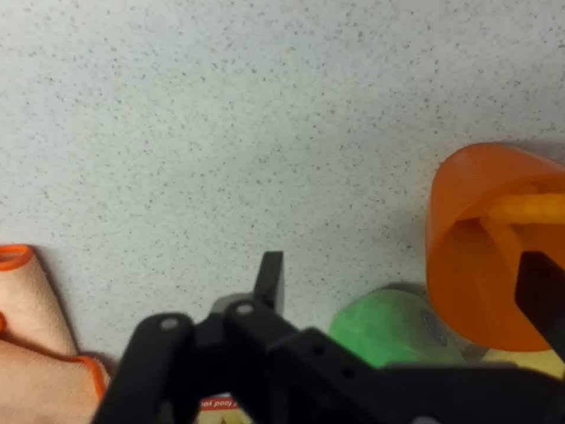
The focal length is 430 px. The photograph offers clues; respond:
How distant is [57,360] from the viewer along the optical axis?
1.006ft

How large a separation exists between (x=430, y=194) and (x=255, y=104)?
100 mm

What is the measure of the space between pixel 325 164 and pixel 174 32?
0.098m

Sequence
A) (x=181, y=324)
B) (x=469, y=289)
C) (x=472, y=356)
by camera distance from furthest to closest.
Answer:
1. (x=472, y=356)
2. (x=469, y=289)
3. (x=181, y=324)

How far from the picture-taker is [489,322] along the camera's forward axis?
17.9 cm

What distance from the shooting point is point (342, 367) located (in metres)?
0.086

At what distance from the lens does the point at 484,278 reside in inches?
7.74

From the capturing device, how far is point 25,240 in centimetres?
28.5

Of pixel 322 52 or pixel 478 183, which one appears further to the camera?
pixel 322 52

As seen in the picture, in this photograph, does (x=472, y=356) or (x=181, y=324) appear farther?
(x=472, y=356)

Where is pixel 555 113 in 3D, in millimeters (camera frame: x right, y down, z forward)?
(132, -48, 200)

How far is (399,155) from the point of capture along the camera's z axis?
221mm

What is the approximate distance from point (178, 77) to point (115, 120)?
4.4 cm

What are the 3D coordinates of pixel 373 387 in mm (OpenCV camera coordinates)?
(17, 32, 79)

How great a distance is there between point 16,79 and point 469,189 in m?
0.232

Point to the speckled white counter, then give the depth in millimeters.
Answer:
(171, 146), 240 millimeters

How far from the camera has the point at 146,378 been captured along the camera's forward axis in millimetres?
92

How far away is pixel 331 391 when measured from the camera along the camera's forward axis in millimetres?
80
